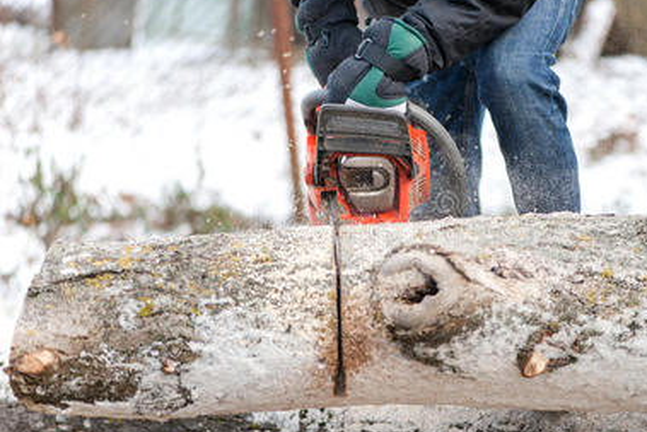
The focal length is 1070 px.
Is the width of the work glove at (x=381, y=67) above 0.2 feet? yep
